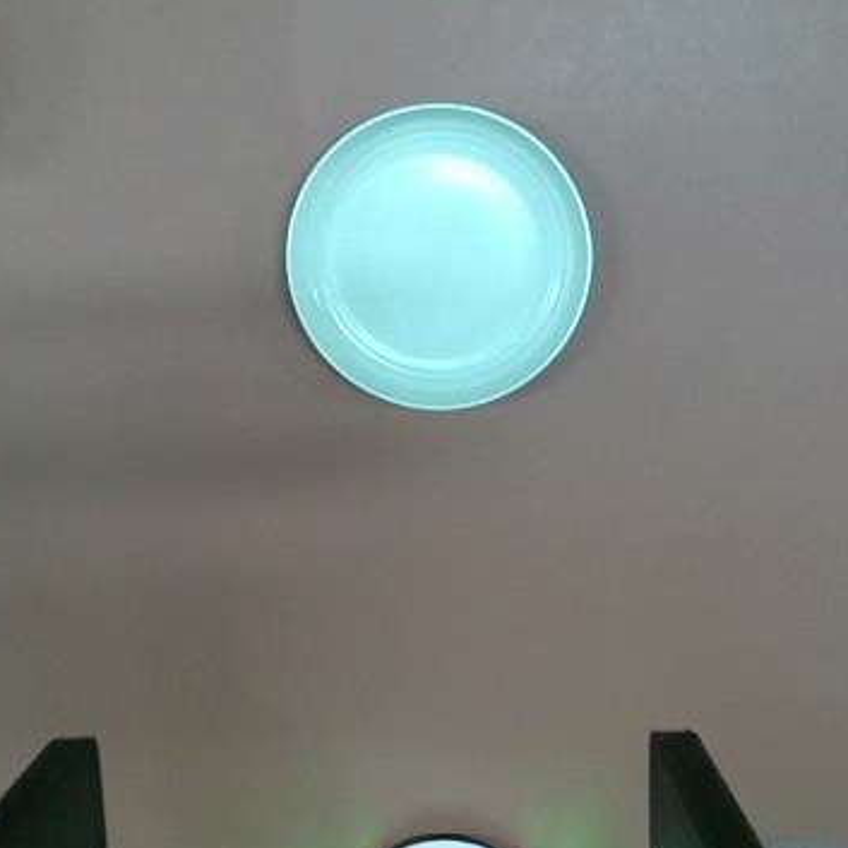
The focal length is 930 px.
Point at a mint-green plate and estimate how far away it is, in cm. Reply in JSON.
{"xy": [440, 246], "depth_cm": 61.7}
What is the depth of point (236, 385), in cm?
65.3
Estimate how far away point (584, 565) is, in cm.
68.9
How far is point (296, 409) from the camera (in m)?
0.657
